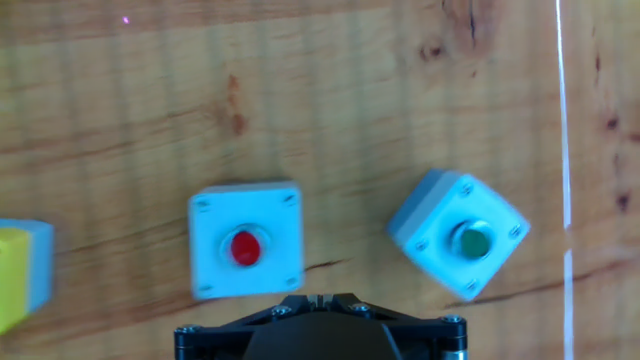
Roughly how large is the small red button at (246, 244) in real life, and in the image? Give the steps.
Real size ~ 2.3 cm
Opposite edges: (246, 232), (246, 265)
Size in pixels = 265 - 232 = 33 px
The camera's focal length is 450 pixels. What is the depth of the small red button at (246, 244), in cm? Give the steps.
Distance from the camera = focal length * real size / size in pixels = 450 * 2.3 / 33 = 31.4 cm
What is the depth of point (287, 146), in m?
0.399
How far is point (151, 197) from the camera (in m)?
0.392
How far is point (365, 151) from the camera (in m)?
0.406
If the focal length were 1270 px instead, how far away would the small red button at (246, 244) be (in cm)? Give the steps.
Distance from the camera = focal length * real size / size in pixels = 1270 * 2.3 / 33 = 88.5 cm
